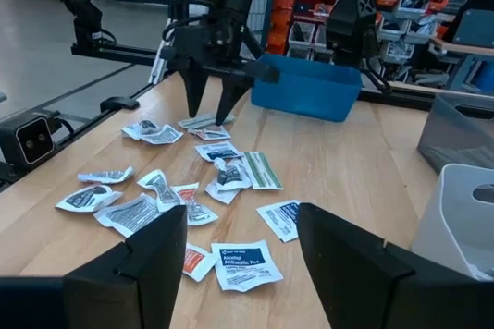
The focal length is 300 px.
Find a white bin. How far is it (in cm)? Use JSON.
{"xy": [468, 236], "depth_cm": 27.6}
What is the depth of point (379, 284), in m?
0.061
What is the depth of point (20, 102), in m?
2.314
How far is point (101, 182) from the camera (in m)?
0.318
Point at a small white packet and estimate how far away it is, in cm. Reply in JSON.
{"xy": [246, 269], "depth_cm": 24.3}
